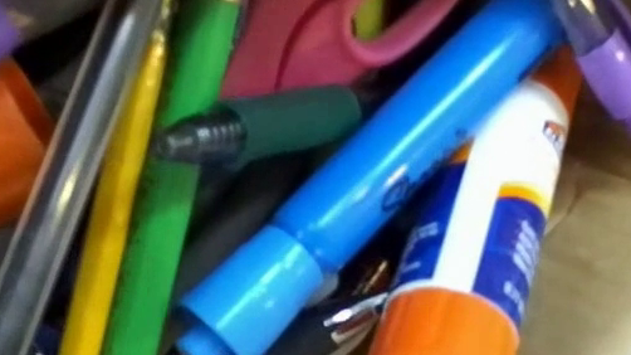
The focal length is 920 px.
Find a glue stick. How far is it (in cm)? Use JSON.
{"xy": [445, 345], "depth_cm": 15.9}
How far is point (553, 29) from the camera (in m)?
0.188
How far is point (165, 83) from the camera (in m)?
0.153
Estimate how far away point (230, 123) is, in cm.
14.7
